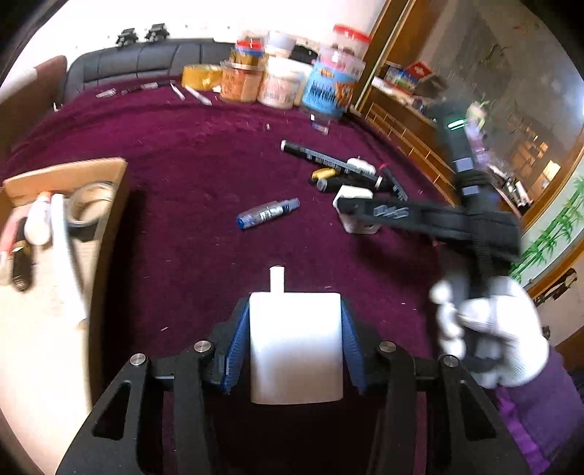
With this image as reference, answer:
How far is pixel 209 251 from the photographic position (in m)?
0.16

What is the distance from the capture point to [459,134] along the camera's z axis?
3.90 inches

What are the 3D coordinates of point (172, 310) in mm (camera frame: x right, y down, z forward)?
(-79, 42, 127)

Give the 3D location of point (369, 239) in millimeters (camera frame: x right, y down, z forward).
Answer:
(82, -8, 232)

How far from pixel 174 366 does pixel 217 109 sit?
398mm

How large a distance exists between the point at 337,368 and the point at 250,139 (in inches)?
11.60

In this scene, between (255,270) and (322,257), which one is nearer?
(255,270)

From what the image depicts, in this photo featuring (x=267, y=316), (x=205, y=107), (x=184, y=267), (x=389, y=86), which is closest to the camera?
(x=267, y=316)

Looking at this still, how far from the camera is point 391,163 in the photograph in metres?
0.40

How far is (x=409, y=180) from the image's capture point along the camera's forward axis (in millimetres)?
383

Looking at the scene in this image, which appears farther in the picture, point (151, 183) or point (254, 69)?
point (254, 69)

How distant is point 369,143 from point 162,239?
1.378 ft

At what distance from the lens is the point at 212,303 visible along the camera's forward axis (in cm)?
14.0

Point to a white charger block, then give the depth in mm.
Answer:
(296, 347), 94 mm

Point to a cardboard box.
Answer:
(65, 175)

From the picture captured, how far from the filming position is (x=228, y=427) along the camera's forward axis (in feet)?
0.31

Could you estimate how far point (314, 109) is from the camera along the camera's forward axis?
0.40m

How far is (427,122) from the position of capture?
794mm

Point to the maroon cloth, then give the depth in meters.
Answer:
(183, 154), 0.225 meters

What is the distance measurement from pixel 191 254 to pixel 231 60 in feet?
1.27
